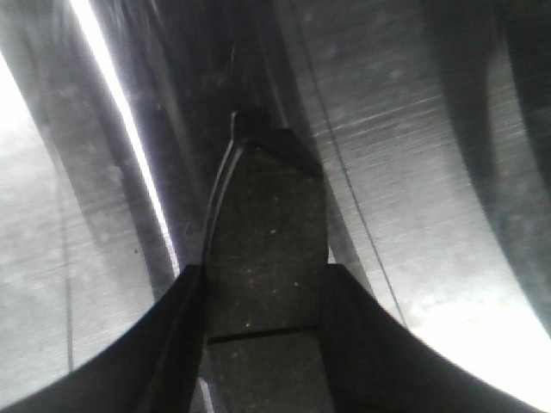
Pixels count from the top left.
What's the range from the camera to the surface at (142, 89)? 17.5 centimeters.
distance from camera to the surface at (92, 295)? 18.8 centimeters.
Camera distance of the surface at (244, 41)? 17.6 centimeters.
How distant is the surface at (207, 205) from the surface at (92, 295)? 6.4 centimeters.
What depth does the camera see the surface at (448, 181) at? 19.6 centimeters.
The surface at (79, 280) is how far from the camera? 18.7 centimeters.
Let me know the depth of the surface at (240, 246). 11.3 centimeters.
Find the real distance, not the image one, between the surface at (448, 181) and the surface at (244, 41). 11.0 centimeters.
